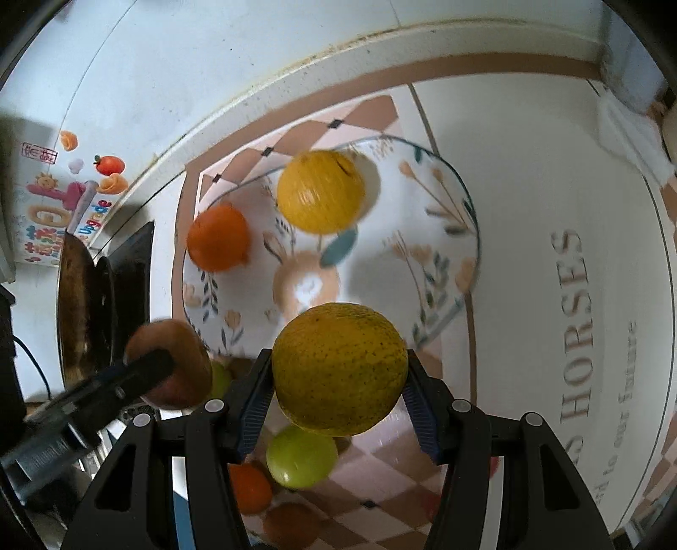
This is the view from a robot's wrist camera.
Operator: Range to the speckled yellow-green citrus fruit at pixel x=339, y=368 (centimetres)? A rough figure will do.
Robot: Approx. 9 cm.
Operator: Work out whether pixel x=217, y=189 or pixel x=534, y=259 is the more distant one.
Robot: Pixel x=217, y=189.
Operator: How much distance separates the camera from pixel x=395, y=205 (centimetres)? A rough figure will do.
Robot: Approx. 18 cm.
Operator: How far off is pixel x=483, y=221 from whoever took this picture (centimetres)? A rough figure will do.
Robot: Approx. 16 cm.
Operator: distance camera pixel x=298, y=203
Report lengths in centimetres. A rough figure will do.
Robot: Approx. 16 cm.
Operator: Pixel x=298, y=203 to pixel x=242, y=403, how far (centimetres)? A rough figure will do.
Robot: Approx. 12 cm.
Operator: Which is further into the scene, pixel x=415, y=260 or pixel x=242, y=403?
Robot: Pixel x=415, y=260.
